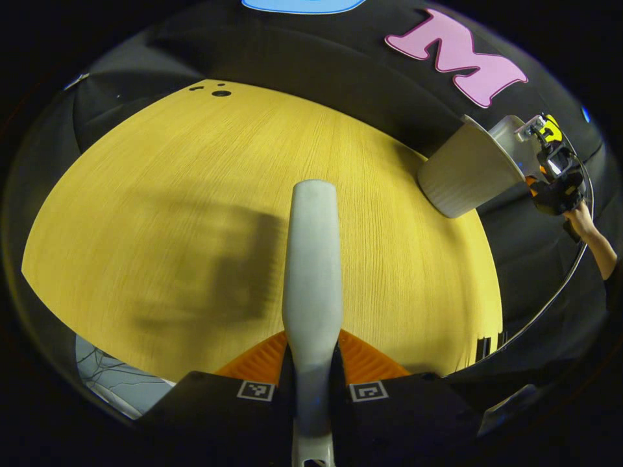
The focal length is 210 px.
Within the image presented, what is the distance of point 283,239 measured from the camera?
9.87 inches

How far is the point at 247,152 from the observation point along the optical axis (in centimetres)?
30.6

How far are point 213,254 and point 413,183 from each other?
47.9 centimetres

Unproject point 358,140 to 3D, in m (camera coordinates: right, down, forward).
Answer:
(0.119, -0.268, 0.469)

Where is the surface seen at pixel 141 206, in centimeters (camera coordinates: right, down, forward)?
(-21.3, -4.0, 19.5)

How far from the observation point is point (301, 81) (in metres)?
0.437

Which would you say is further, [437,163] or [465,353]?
[437,163]

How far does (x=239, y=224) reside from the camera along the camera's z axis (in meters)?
0.238

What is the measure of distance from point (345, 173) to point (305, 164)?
0.080 m

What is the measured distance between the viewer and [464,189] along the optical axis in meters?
0.370

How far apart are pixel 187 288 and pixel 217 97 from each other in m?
0.506

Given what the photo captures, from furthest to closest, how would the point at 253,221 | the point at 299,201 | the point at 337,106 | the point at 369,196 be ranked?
the point at 337,106 → the point at 369,196 → the point at 253,221 → the point at 299,201

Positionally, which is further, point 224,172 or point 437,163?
point 437,163

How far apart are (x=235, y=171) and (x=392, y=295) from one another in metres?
0.304

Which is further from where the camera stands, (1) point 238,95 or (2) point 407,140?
(2) point 407,140

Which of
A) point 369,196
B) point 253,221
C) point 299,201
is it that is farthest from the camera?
point 369,196

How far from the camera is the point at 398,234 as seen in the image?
0.339 metres

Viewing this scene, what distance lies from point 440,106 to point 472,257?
482 mm

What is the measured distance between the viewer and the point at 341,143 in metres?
0.424

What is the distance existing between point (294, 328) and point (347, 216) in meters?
0.233

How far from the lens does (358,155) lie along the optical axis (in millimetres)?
424

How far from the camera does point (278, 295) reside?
211mm

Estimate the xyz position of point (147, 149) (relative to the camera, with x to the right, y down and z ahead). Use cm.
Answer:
(-27.0, -16.0, 23.5)
